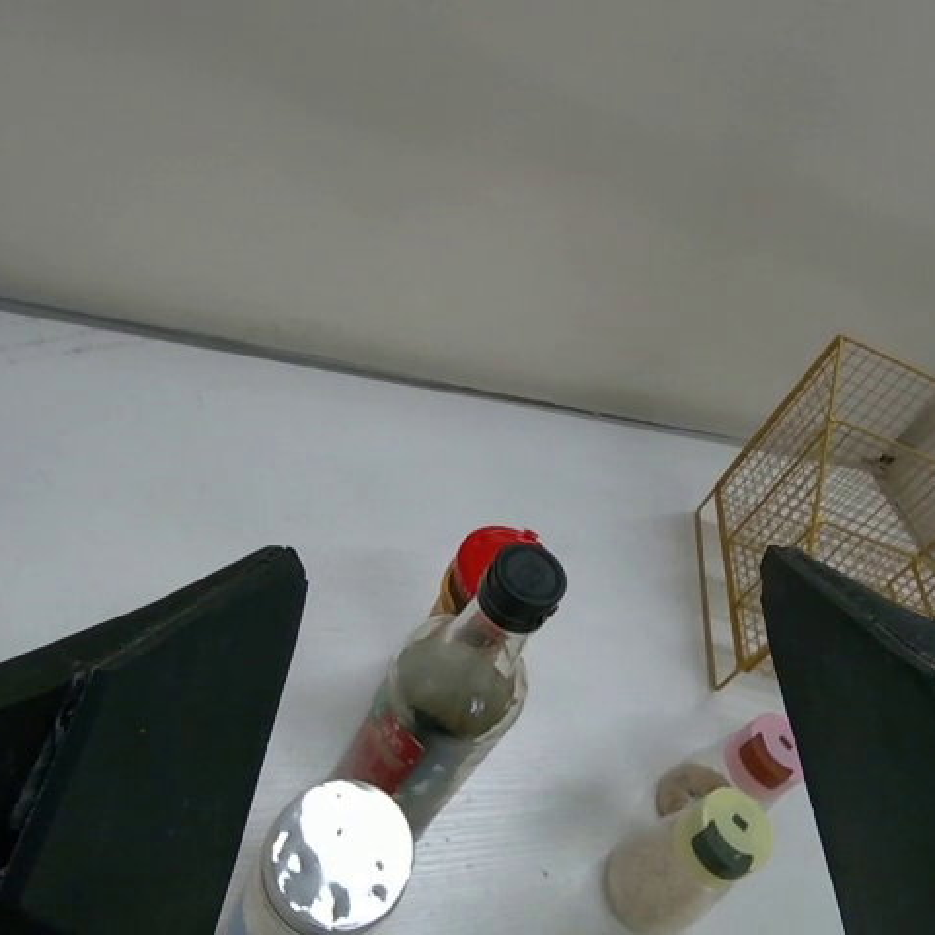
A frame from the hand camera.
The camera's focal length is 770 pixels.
How distant is the silver lid from the gripper fingertips (millimetres)? Distance is 213mm.
Robot, how far are your fingertips from the black cap at <523, 589> (millimetres)? That's about 147mm.
